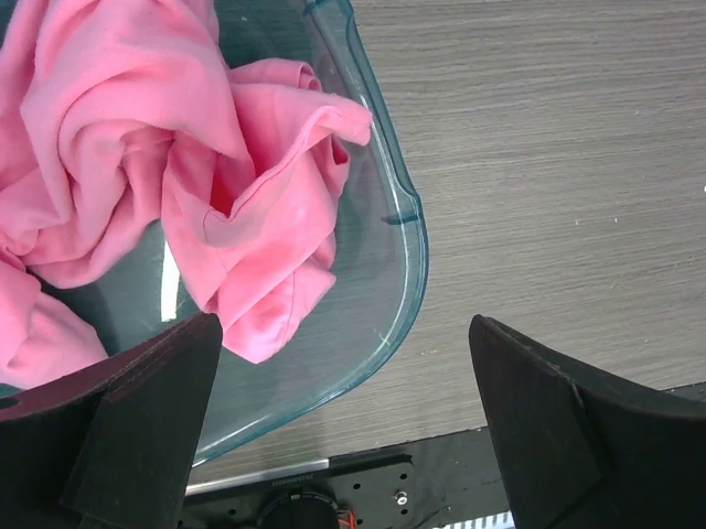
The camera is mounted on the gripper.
the teal tub at (410, 237) to the shirt at (132, 132) dist = 5.0 in
the spot at (24, 235) to the spot at (351, 352) dist = 8.2 in
the spot at (542, 335) to the spot at (492, 360) dist = 10.0 in
the spot at (273, 358) to the spot at (374, 28) dist = 8.8 in
sensor-to-teal tub at (410, 237) distance = 8.2 in
estimated depth of the spot at (374, 28) = 9.8 in
the shirt at (132, 132) depth (from camera) = 6.6 in
farther from camera (the spot at (273, 358) vs the spot at (492, 360)) = the spot at (273, 358)
